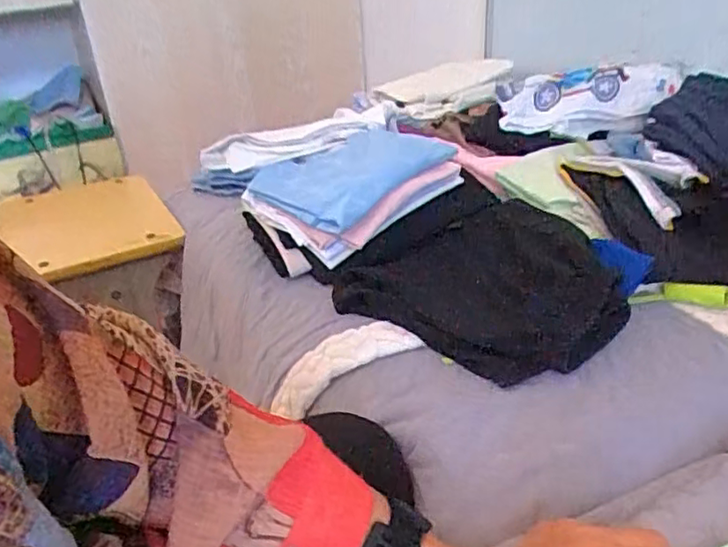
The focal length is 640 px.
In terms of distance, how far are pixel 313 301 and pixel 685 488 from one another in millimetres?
388

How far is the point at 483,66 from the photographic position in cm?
109.6

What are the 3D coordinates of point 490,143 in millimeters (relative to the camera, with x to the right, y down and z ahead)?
(192, -197, 967)

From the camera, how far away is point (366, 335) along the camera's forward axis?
0.60 meters

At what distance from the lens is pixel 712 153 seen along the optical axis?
2.423 feet

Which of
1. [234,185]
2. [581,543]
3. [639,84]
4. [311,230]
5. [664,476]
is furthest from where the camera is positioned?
[234,185]

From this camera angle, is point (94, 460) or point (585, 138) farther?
point (585, 138)

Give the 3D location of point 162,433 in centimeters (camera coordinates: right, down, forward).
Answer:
(-9.2, 7.3, 29.1)

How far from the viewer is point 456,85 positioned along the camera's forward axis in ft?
3.64

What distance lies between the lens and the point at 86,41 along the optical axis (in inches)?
69.23

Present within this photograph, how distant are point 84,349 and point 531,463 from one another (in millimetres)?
326

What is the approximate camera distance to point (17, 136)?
1626 millimetres

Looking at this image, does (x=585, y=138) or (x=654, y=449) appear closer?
(x=654, y=449)

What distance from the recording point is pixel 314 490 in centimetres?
32.7

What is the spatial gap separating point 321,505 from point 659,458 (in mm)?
277

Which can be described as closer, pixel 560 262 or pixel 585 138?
pixel 560 262

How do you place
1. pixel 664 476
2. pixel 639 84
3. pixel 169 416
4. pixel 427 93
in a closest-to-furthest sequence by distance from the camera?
1. pixel 169 416
2. pixel 664 476
3. pixel 639 84
4. pixel 427 93

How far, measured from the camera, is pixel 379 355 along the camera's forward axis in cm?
58.8

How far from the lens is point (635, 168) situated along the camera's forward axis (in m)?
0.72

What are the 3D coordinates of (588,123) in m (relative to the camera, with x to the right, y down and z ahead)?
(0.311, -0.208, 0.883)

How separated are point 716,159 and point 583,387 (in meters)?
0.39

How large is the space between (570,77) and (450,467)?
63.3 centimetres

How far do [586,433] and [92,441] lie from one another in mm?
360
